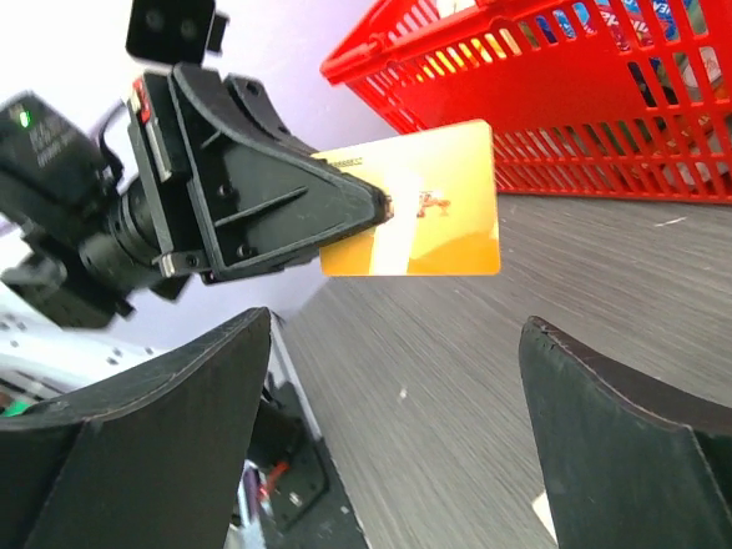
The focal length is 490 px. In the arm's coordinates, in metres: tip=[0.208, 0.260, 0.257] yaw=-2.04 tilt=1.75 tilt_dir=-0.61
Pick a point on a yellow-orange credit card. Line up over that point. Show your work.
Yellow-orange credit card: pixel (433, 172)
Spot straight below the gripper: below the image
Offset right in the image ~ 0.026 m
Offset up in the image ~ 0.056 m
Image right, in the arm's axes = (cos(yaw), sin(yaw)) = (cos(-2.04), sin(-2.04)) = (-0.452, -0.892)
Image up, in the arm's axes = (-sin(yaw), cos(yaw)) = (0.892, -0.452)
Move = offset right * image right + offset up * image up = 0.026 * (-0.452, -0.892) + 0.056 * (0.892, -0.452) = (0.038, -0.049) m
Target = tip + move = (0.208, 0.260) + (0.038, -0.049) = (0.246, 0.211) m
Length of the move = sqrt(0.038**2 + (-0.049)**2) = 0.062 m
Already lined up (within 0.02 m)? 0.062 >= 0.02, so no
